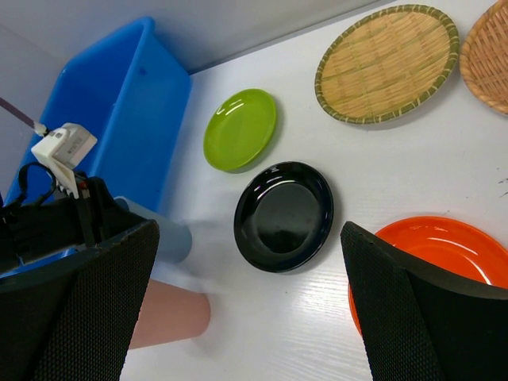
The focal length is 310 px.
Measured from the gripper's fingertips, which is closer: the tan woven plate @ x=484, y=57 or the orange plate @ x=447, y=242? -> The orange plate
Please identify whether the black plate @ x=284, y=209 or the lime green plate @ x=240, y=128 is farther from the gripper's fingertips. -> The lime green plate
